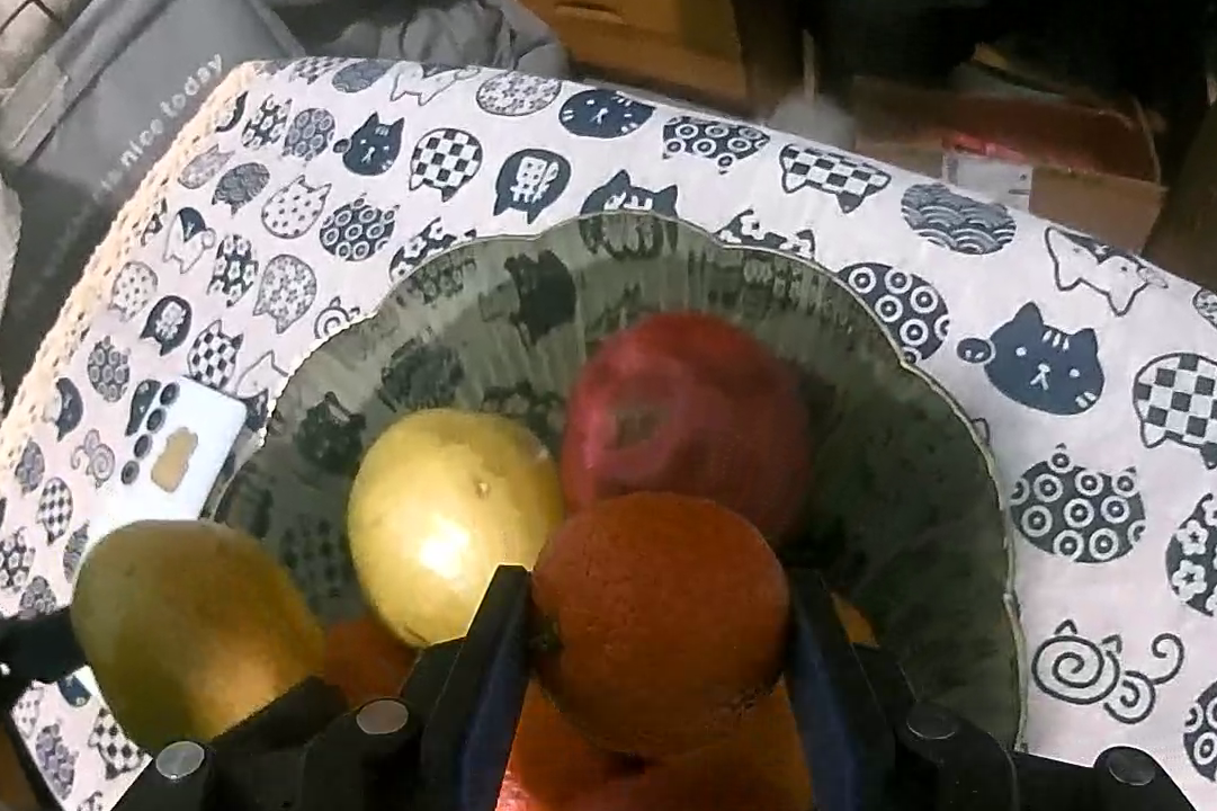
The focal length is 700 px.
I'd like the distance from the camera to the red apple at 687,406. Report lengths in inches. 6.4 inches.
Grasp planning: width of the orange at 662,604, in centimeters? 3.8 centimeters.
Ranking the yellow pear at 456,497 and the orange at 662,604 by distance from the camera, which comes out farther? The yellow pear.
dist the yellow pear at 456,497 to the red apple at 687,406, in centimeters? 6.3 centimeters.
